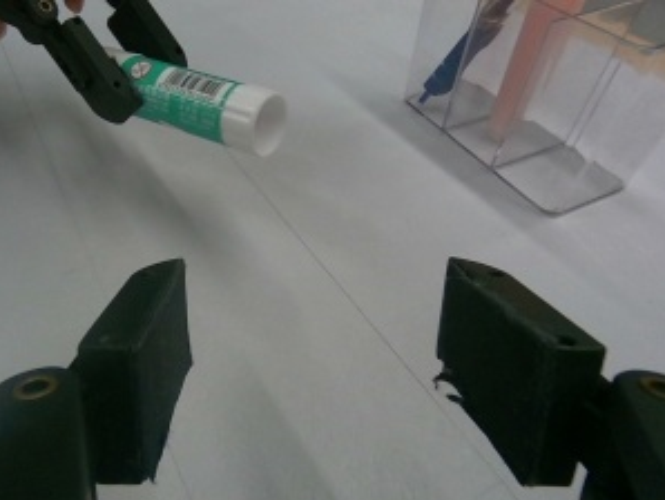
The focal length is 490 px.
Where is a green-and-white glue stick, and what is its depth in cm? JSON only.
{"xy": [224, 110], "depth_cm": 17.9}
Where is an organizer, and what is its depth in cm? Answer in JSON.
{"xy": [552, 83], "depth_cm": 21.4}
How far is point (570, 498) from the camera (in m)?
0.15
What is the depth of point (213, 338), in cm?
19.7
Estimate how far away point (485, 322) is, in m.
0.08
